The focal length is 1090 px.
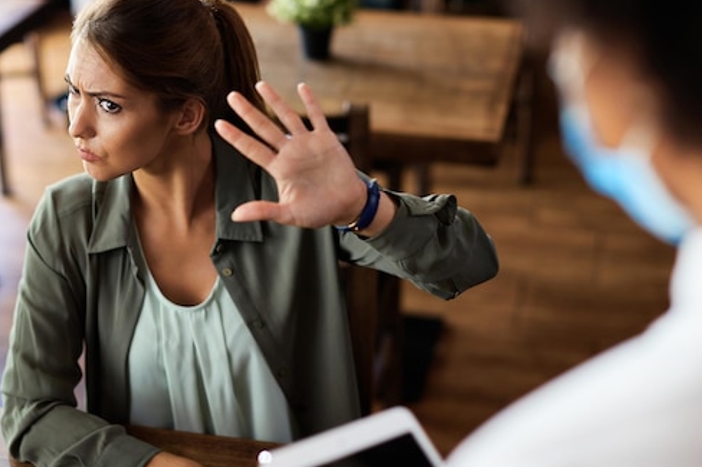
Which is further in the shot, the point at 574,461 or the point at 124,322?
the point at 124,322

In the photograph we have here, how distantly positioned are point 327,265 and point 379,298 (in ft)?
3.01

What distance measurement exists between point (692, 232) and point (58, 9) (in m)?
5.16

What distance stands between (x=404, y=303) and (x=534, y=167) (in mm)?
1079

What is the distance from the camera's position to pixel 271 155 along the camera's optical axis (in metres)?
1.15

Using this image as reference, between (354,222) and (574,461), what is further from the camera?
(354,222)

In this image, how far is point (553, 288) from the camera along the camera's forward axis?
3.26 m

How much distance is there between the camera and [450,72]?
281cm

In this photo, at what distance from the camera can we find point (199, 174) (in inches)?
60.1

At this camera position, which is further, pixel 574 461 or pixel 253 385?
pixel 253 385

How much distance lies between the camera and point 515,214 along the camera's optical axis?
3659 millimetres

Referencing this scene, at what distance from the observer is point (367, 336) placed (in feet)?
5.53

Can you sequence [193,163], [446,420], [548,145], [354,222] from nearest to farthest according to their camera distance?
1. [354,222]
2. [193,163]
3. [446,420]
4. [548,145]

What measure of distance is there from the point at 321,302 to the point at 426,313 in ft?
5.34

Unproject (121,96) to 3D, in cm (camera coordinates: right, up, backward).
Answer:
(-30, 18, -140)

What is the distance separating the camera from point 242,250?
4.87 ft

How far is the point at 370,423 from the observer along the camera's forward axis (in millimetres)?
1072

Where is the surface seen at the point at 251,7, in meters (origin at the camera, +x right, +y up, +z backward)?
(-0.30, 0.68, -3.25)

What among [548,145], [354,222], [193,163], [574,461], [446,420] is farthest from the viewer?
[548,145]

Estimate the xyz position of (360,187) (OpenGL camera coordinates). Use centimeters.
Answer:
(1, 5, -122)

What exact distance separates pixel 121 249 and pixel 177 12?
33cm

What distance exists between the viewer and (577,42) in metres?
0.55

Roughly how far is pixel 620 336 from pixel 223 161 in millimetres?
1819
